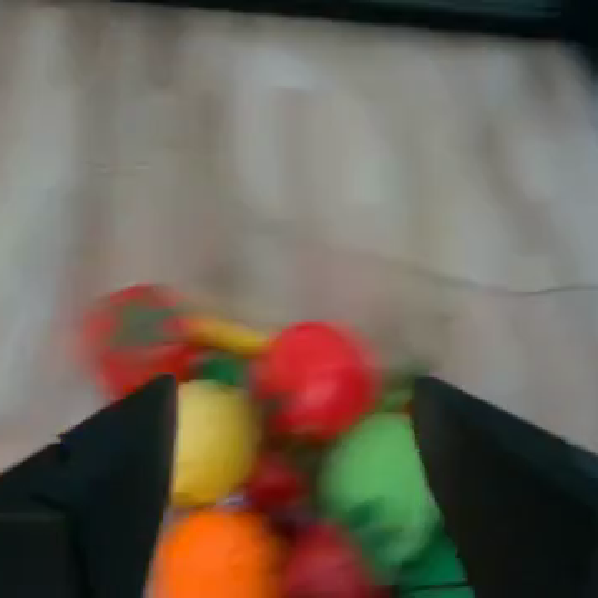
The arm brings its fingertips to the produce at (215,444) by translating the gripper 1.0 inches left, 3.1 inches down and 3.9 inches forward.
